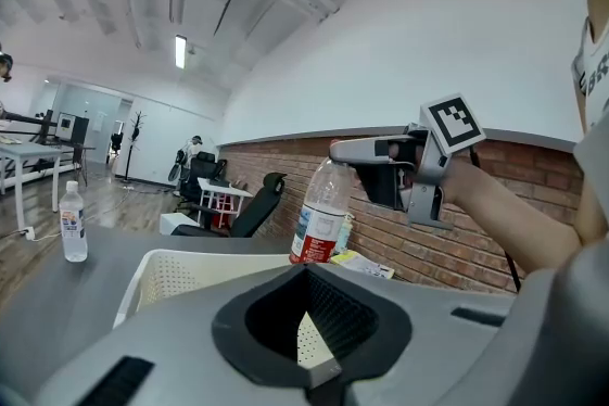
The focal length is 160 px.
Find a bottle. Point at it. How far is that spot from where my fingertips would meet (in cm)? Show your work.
Where the fingertips would meet: at (313, 259), depth ~ 11.0 cm
Bottle: at (326, 203), depth ~ 21.5 cm
Ahead = object depth - fingertip depth = 21.5 - 11.0 = 10.5 cm
Right of the fingertips ~ 2.4 cm
Down from the fingertips ~ -2.8 cm
Total distance = sqrt(ahead**2 + right**2 + down**2) = sqrt(10.5**2 + 2.4**2 + (-2.8)**2) = 11.1 cm
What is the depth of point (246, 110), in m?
2.465
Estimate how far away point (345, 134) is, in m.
0.984
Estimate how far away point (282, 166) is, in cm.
157.1
